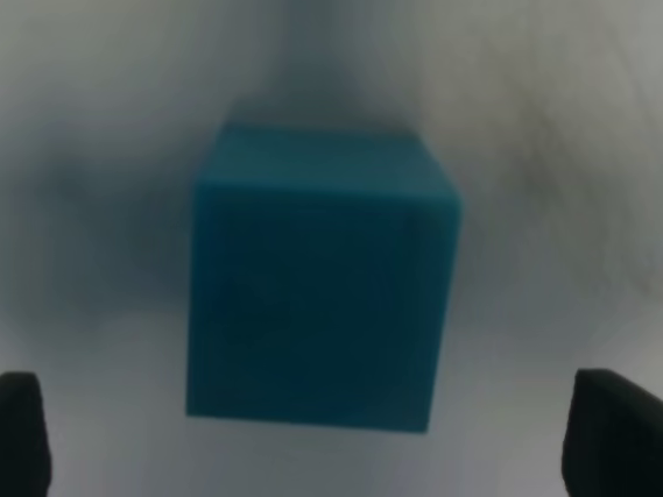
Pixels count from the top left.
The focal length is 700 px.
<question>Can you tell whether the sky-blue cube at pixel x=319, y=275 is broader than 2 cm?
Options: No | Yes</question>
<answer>Yes</answer>
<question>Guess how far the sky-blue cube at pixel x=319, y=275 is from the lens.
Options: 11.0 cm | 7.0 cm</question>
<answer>11.0 cm</answer>
